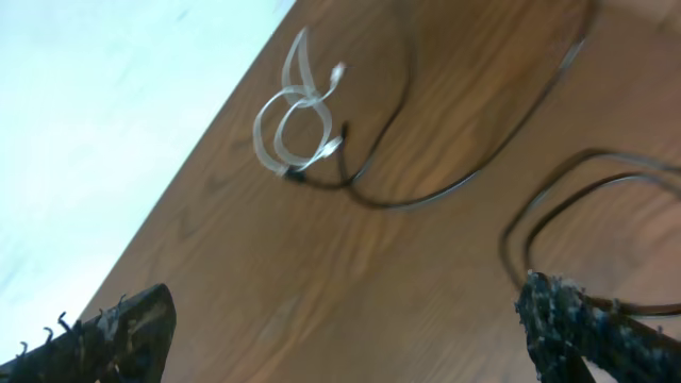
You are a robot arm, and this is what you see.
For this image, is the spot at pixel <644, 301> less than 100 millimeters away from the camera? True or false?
False
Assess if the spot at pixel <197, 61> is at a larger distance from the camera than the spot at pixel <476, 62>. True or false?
True
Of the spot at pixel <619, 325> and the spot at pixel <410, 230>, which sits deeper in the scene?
The spot at pixel <410, 230>
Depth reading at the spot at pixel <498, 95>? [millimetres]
371 millimeters
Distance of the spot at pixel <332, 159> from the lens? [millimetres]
450 millimeters
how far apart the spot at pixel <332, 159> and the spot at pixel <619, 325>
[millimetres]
398 millimeters
